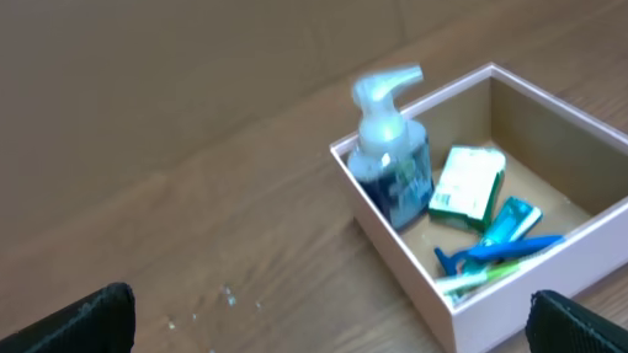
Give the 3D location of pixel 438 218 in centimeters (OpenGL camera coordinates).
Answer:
(12.3, -4.1, -38.7)

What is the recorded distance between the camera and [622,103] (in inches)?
16.71

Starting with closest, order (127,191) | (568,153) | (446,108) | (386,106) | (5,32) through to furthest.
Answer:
(386,106) → (568,153) → (446,108) → (5,32) → (127,191)

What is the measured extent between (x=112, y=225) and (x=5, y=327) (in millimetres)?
154

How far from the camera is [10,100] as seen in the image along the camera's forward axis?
0.47 metres

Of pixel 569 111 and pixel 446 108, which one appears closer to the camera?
pixel 569 111

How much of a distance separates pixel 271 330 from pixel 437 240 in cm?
17.8

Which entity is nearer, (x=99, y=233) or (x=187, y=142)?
(x=99, y=233)

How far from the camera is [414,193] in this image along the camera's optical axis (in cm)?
37.3

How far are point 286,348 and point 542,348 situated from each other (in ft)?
1.00

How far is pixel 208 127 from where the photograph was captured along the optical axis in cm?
59.9

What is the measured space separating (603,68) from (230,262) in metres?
0.51

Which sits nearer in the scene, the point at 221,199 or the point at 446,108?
the point at 446,108

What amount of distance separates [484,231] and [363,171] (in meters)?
0.13

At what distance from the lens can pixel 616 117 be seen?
0.42 meters

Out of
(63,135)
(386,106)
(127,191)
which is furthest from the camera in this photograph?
(127,191)

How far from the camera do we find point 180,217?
1.708ft

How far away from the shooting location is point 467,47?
58.3 cm

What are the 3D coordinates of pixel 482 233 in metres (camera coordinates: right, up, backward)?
(0.158, -0.053, -0.370)

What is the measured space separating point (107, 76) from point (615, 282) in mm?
571

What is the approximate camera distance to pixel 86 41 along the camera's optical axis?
46.5cm

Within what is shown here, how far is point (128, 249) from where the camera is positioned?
0.51 metres

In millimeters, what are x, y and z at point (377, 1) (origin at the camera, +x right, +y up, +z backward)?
(94, 260, -580)
